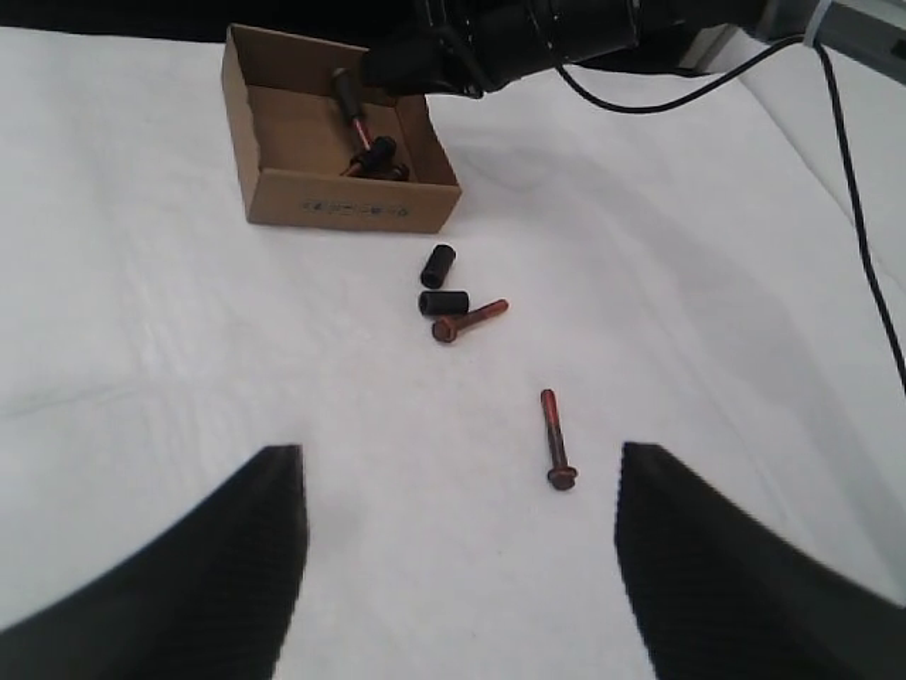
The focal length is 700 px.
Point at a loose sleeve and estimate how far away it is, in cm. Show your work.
Location: (436, 264)
Edge pixels: (427, 288), (448, 245)
Size in the image = sqrt((448 - 427)^2 + (288 - 245)^2) = 48 px
Real size: about 3.8 cm
Depth = focal length * real size / size in the image = 700 * 3.8 / 48 = 55.4 cm
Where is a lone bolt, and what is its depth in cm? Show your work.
Location: (552, 441)
Edge pixels: (540, 399), (567, 490)
Size in the image = sqrt((567 - 540)^2 + (490 - 399)^2) = 95 px
Real size: about 6.8 cm
Depth = focal length * real size / size in the image = 700 * 6.8 / 95 = 50.1 cm
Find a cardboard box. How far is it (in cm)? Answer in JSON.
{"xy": [341, 206], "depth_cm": 49.9}
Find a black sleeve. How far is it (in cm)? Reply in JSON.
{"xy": [356, 115], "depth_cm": 56.6}
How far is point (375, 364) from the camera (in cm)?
46.9
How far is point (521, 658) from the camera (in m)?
0.398
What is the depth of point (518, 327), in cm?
54.0
